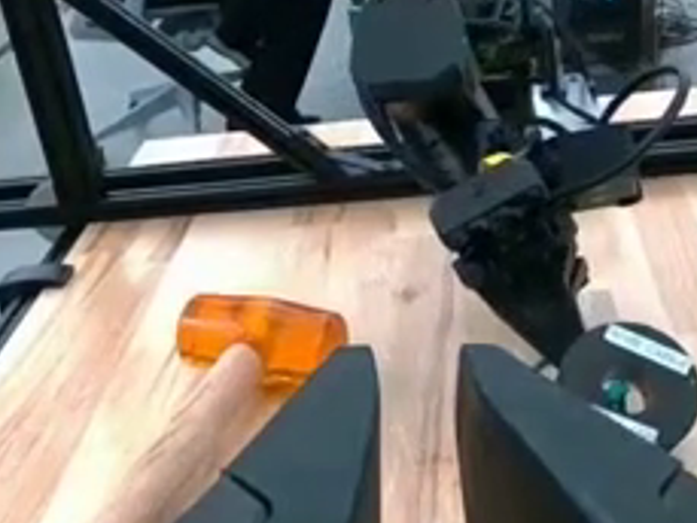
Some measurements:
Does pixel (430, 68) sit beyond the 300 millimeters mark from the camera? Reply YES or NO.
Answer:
YES
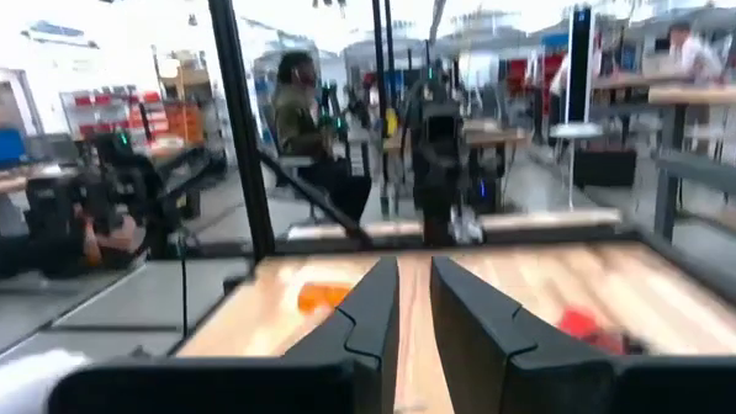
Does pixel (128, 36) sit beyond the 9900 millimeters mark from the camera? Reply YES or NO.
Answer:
NO
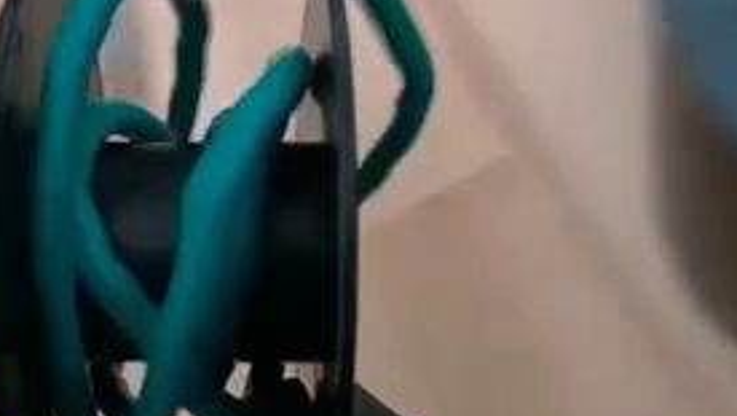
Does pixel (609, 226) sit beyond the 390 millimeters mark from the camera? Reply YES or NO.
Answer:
NO
